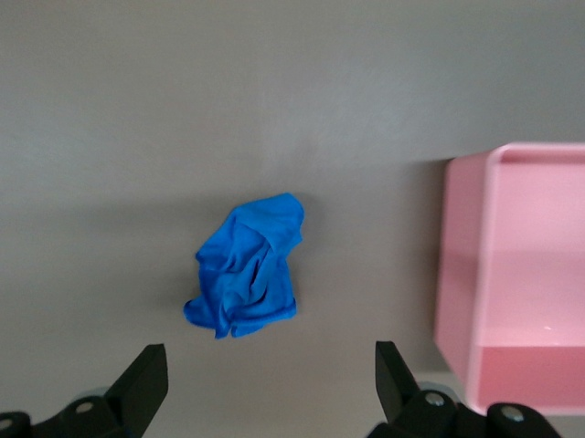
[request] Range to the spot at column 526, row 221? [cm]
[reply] 37.3
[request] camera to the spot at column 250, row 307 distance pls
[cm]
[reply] 36.4
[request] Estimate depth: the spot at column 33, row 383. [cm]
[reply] 39.8
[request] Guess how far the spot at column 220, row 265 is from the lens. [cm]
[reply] 36.0
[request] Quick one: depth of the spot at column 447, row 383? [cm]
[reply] 40.5
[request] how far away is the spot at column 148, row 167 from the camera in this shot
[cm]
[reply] 36.3
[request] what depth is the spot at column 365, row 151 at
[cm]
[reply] 36.3
